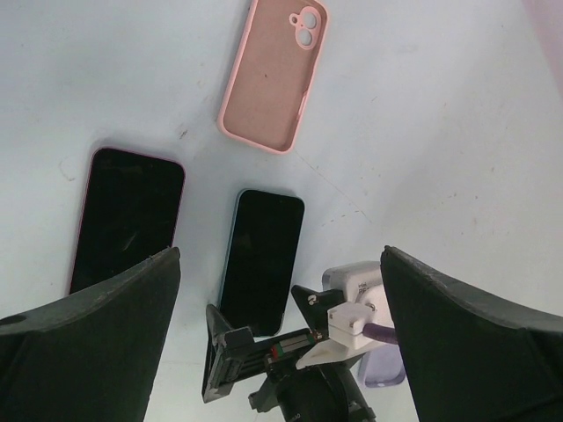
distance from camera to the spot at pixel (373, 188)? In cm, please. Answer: That's 39.7 cm.
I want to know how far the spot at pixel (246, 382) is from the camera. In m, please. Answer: The spot at pixel (246, 382) sits about 0.355 m away.
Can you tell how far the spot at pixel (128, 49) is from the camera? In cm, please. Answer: Maybe 26.9 cm.
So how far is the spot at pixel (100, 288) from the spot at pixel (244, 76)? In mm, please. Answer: I'd say 257 mm.
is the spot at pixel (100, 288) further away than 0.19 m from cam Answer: No
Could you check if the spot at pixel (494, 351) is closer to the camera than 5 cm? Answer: No
